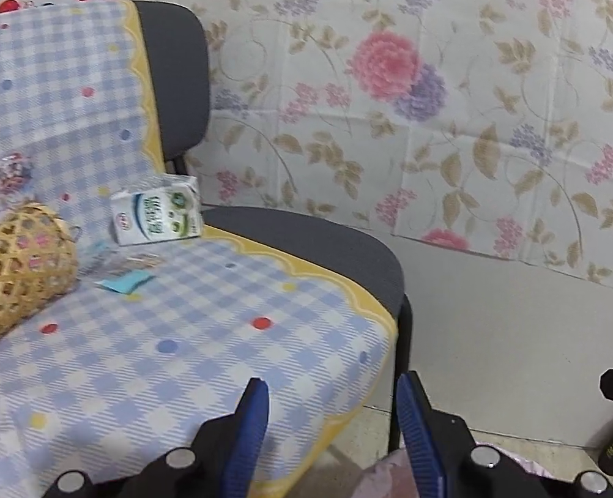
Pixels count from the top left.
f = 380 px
**Question:** Check whether the distance from the camera to the milk carton at (157,216) exceeds 70 cm. (yes/no)
**Answer:** No

**Question:** Estimate depth: the checked cloth at (100,372).
**Answer:** 20.8 cm

**Question:** Tell me the distance from the viewpoint to the blue slip at (123,281).
**Answer:** 33.0 cm

